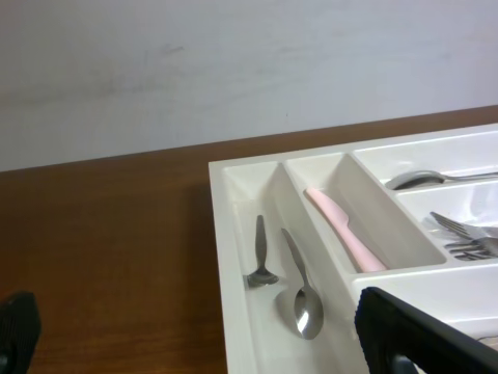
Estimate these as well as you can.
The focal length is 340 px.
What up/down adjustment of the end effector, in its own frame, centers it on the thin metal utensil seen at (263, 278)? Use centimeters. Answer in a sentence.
For the arm to point straight at the thin metal utensil seen at (263, 278), its up/down shift in the end effector's frame is 14.1 cm down.
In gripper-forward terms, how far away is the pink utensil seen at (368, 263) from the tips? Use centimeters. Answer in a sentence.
Moving straight along its axis, the tool tip reaches the level of the pink utensil seen at (368, 263) after 17.3 cm.
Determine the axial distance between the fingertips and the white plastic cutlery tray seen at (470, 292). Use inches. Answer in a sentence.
For the fingertips to be even with the white plastic cutlery tray seen at (470, 292), the arm must advance 4.6 in.
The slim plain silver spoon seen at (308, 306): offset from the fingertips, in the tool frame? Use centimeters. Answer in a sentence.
The fingertips will meet the slim plain silver spoon seen at (308, 306) after a gripper-frame move of 8.7 cm right, 13.1 cm down and 12.8 cm forward.
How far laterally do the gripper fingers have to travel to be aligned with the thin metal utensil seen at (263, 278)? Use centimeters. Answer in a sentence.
The side-to-side move that centers the gripper on the thin metal utensil seen at (263, 278) is 5.9 cm right.
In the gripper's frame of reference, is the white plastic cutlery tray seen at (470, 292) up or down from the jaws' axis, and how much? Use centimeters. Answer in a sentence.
The TCP, moving up or down in the gripper's frame to center on the white plastic cutlery tray seen at (470, 292), needs to go 10.6 cm down.
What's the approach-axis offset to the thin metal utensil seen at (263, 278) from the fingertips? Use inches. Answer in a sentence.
Only counting the approach direction, the thin metal utensil seen at (263, 278) is forward of the fingertip plane by 6.8 in.
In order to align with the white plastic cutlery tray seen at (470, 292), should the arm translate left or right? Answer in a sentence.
With respect to the fingers, the white plastic cutlery tray seen at (470, 292) is located on the right.
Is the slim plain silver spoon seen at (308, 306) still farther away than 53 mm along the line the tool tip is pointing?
Yes
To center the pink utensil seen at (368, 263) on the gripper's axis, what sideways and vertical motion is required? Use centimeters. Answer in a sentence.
The in-plane displacement from the gripper axis to the pink utensil seen at (368, 263) amounts to 15.3 cm right and 12.3 cm down.
